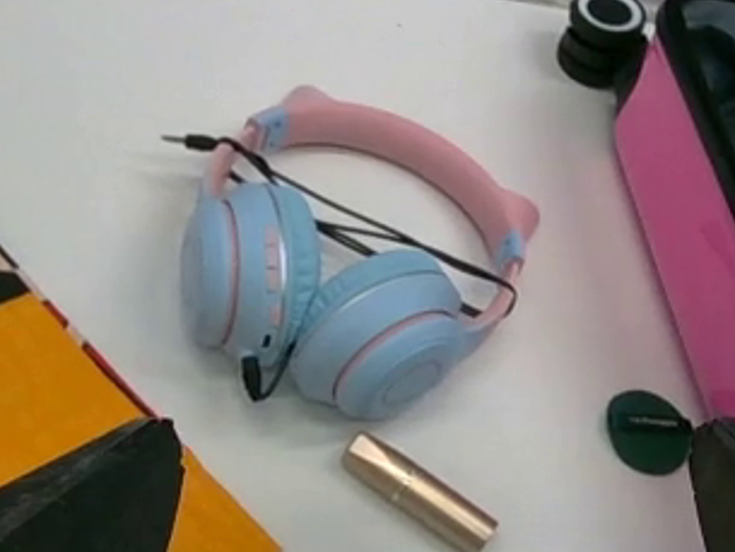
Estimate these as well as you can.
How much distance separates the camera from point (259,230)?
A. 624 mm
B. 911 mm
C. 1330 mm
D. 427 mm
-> D
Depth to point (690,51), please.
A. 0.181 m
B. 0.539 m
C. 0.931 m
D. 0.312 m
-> B
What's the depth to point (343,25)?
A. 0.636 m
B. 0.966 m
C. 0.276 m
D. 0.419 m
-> A
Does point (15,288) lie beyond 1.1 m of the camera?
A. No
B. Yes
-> A
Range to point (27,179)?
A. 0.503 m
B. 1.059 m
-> A
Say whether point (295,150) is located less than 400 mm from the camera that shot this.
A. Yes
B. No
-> B
